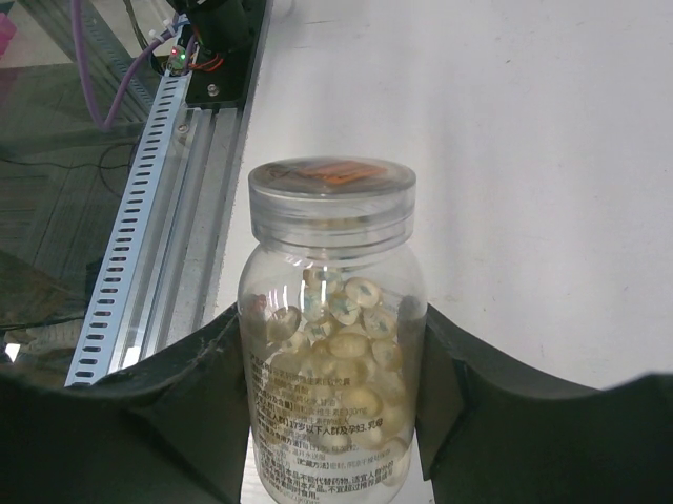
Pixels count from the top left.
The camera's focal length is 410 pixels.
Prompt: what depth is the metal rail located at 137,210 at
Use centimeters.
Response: 42.0

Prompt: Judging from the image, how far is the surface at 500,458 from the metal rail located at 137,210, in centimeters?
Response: 43.2

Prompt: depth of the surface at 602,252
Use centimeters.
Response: 33.0

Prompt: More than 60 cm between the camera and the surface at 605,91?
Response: no

